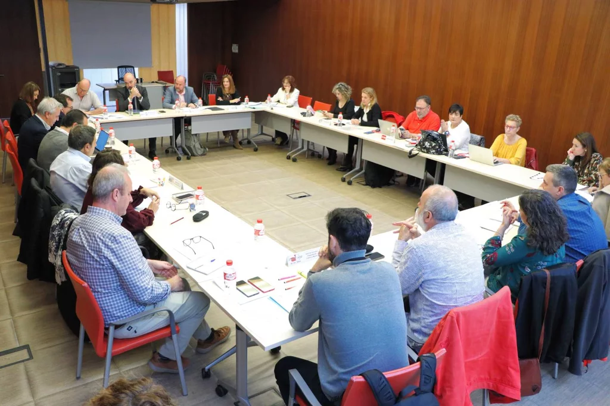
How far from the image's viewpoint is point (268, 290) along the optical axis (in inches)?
114

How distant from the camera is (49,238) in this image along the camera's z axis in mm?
3510

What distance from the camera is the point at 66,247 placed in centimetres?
308

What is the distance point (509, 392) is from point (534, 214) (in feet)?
3.30

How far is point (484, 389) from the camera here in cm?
270

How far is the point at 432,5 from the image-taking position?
27.2ft

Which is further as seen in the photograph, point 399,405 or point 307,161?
point 307,161

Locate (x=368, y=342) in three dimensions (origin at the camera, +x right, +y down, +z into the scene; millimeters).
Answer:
(262, 577, 2107)

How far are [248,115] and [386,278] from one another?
699 centimetres

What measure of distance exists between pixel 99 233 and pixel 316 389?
1.38 meters

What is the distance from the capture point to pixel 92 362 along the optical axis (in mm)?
3311

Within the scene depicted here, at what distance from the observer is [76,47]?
11477 mm

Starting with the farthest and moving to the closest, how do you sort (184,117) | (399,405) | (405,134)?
1. (184,117)
2. (405,134)
3. (399,405)

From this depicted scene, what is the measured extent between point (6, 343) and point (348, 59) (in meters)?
8.12

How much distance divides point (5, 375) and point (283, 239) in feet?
9.19

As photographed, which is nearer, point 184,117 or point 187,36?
point 184,117

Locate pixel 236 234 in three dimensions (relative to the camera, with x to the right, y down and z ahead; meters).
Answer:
(-0.49, 0.22, 3.67)

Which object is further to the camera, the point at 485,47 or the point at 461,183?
the point at 485,47

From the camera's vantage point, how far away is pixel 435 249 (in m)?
2.57

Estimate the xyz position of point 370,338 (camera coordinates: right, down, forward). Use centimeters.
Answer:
(27, 56, 211)

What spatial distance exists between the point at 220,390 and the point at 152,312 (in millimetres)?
666

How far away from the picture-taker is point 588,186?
5.28 m

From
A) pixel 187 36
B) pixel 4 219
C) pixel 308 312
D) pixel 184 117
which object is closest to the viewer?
pixel 308 312
